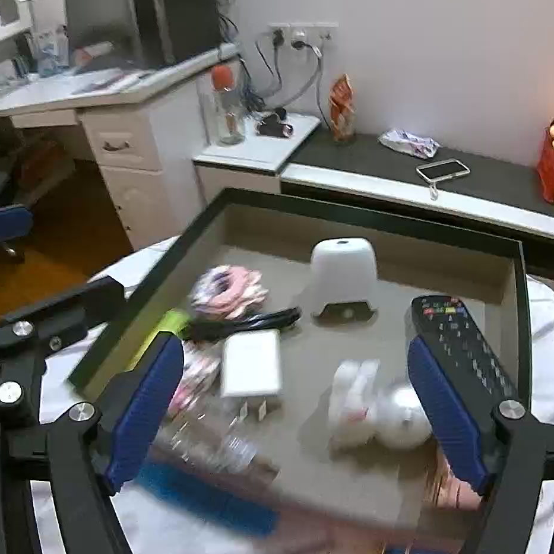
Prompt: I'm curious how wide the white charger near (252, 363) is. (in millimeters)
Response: 40mm

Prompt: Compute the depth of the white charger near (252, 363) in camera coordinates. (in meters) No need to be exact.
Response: 0.24m

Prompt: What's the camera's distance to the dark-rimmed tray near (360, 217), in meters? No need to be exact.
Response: 0.31m

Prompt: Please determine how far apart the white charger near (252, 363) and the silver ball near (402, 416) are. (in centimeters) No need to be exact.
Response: 11cm

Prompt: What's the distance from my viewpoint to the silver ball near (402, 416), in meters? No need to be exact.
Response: 0.18m

